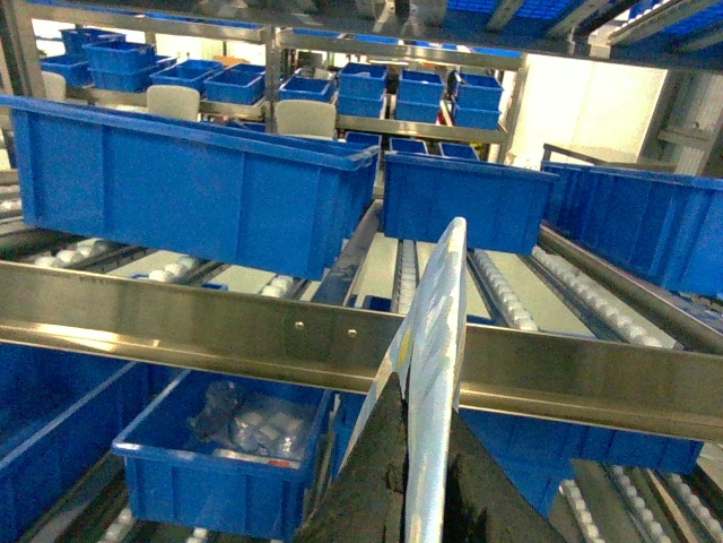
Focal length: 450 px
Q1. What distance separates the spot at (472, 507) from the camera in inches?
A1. 2.5

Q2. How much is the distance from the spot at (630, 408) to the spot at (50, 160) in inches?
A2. 31.7

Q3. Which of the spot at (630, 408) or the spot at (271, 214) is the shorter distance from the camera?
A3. spot at (630, 408)

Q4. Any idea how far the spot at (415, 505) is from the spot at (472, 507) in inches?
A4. 0.5

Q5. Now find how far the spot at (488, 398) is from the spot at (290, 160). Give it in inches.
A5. 14.5

